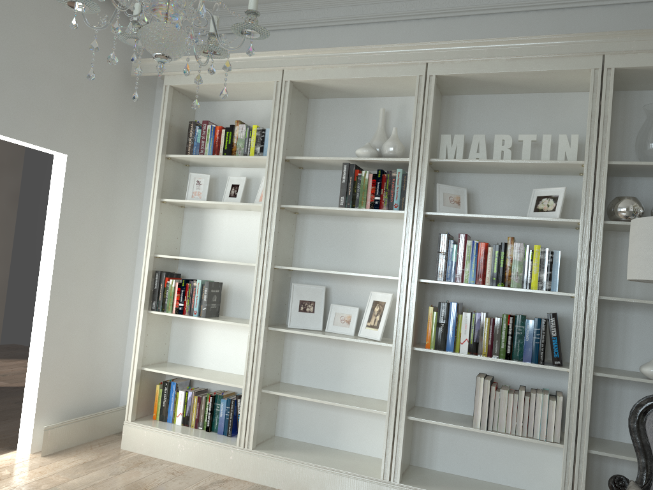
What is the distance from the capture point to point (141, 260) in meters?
4.54

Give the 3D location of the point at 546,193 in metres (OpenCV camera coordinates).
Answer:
(1.27, -0.30, 3.27)

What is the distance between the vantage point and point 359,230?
391 centimetres

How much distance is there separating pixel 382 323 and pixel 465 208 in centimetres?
88

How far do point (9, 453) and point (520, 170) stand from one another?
3.73 m

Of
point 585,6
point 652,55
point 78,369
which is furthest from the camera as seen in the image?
point 78,369

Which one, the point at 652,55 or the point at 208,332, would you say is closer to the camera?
the point at 652,55

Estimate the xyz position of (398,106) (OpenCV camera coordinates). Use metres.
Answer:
(0.50, -0.95, 3.88)

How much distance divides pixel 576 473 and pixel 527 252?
1194 mm

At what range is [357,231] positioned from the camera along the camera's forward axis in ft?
12.8

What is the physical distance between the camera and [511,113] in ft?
11.8

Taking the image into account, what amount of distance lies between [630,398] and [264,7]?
3605 millimetres

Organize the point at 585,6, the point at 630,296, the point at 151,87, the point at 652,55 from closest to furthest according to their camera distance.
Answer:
the point at 652,55
the point at 630,296
the point at 585,6
the point at 151,87

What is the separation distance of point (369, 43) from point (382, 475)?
9.39ft

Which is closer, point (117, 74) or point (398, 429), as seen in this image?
point (398, 429)

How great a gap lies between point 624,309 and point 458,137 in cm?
140

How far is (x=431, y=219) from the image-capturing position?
3629 millimetres

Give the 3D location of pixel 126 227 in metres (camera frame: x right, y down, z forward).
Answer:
(-1.56, -0.14, 4.42)

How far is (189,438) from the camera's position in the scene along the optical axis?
380 centimetres

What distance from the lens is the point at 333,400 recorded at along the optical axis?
3570mm

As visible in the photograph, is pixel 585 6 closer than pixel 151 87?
Yes

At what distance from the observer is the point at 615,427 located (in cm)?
325

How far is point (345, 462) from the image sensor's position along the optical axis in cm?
357
